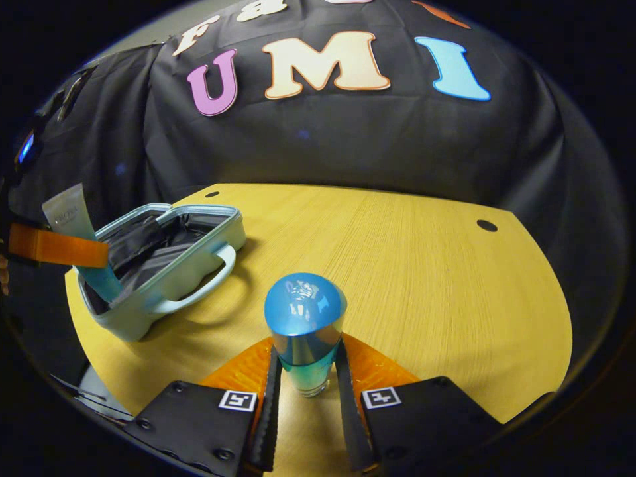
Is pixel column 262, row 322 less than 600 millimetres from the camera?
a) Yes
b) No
a
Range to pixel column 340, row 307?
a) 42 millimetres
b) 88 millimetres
b
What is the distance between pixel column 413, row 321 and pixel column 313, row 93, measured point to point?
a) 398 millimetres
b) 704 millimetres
b
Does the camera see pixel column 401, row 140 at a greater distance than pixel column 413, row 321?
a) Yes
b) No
a
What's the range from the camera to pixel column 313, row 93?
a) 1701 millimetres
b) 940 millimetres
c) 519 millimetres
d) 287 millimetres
c
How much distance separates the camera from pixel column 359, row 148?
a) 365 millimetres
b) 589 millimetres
b
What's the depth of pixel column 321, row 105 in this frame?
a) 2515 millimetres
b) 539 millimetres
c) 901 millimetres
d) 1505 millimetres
b
